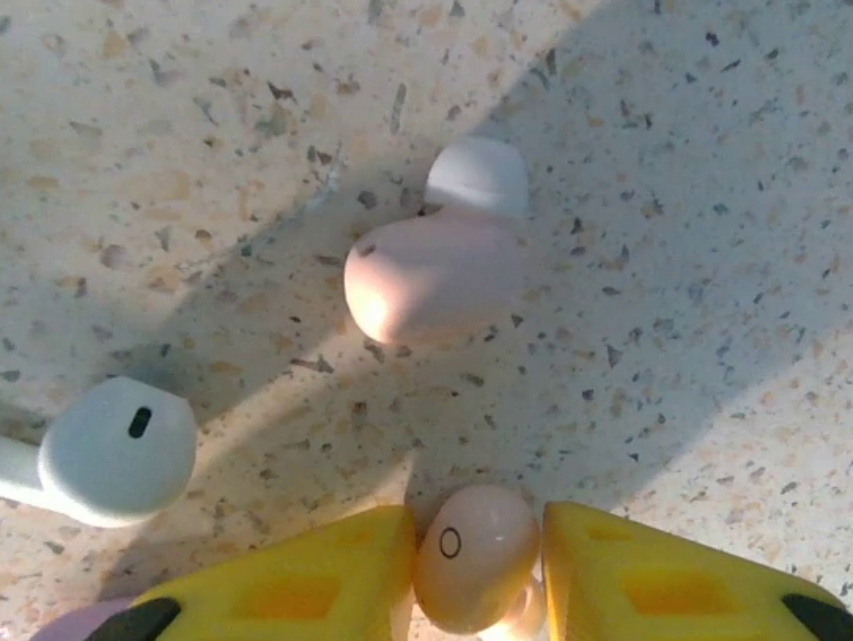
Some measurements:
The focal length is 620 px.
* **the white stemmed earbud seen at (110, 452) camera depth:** 6.6 cm
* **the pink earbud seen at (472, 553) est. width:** 1.6 cm
